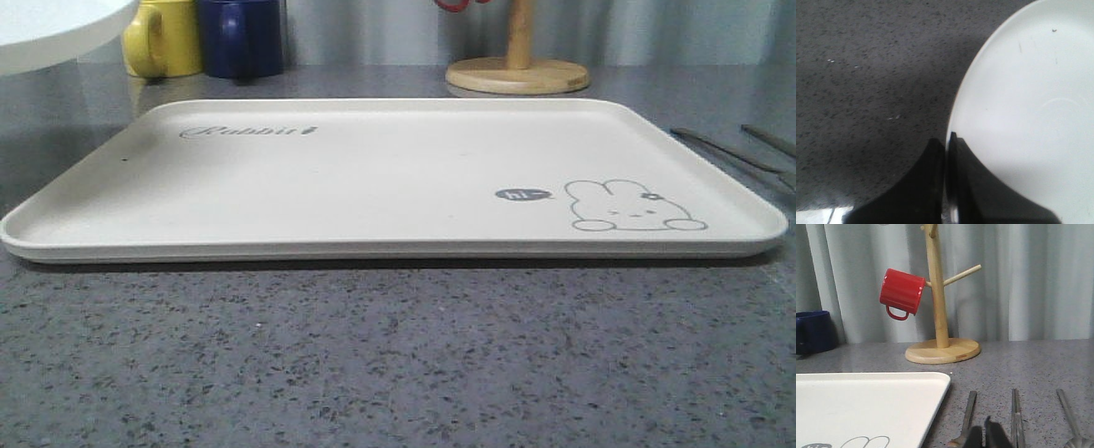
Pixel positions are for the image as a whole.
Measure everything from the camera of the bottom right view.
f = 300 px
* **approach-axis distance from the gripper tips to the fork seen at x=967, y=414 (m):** 0.224
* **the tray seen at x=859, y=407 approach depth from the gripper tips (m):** 0.249
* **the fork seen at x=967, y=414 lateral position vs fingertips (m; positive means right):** -0.020
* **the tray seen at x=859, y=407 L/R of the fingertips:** left
